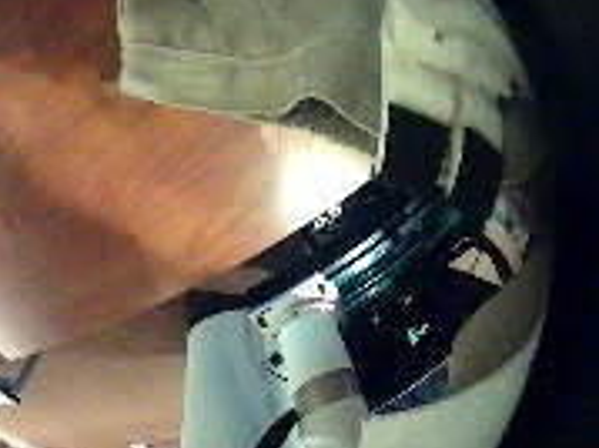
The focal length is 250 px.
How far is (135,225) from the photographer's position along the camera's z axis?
0.216 meters

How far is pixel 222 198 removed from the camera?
243 millimetres

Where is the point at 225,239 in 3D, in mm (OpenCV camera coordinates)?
(-74, 16, 265)

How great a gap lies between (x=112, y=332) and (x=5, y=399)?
867 mm

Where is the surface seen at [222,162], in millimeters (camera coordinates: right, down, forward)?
(-65, -56, 227)

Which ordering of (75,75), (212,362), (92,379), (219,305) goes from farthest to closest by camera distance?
1. (92,379)
2. (219,305)
3. (212,362)
4. (75,75)

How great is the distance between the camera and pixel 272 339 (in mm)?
424

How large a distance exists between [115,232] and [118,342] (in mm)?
1474

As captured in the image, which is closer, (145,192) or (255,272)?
(145,192)

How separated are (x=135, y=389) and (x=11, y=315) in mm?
1871

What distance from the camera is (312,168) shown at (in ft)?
0.884

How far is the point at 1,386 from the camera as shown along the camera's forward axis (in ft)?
1.062

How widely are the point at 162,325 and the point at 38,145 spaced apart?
1364 millimetres

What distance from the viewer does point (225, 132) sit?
0.710 ft

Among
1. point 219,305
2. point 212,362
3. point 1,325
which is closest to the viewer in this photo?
point 1,325

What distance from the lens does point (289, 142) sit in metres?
0.247

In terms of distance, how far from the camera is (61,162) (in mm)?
154

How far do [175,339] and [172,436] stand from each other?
1.917m

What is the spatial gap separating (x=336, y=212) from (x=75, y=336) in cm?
44.7

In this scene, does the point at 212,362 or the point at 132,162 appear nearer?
the point at 132,162

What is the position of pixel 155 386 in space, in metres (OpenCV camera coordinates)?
(-0.874, 1.260, 1.520)

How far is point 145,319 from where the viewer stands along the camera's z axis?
1163 millimetres

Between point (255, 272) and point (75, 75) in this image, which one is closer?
point (75, 75)
